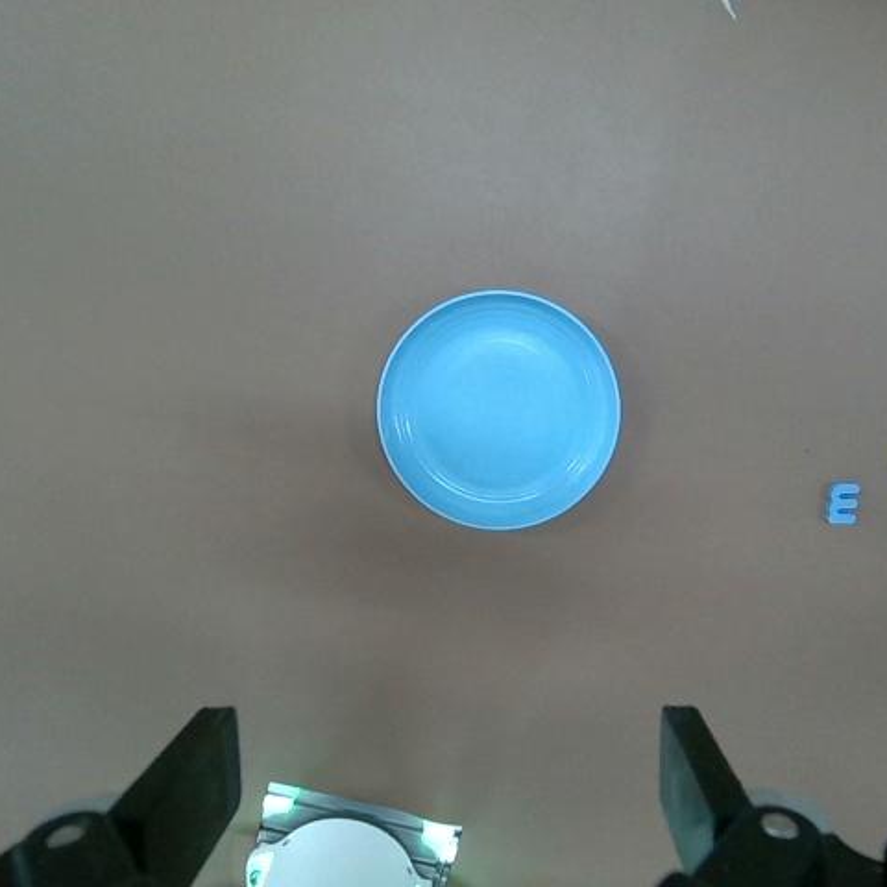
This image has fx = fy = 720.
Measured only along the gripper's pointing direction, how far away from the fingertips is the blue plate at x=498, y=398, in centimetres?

It's 44.0cm.

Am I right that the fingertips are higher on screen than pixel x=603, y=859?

Yes.

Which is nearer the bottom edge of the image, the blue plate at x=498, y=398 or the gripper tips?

The gripper tips are nearer the bottom of the image than the blue plate at x=498, y=398.

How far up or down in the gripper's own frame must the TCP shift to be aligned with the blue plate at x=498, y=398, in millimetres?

It's 68mm up.

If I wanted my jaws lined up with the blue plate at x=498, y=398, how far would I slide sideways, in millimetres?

Around 10mm right.

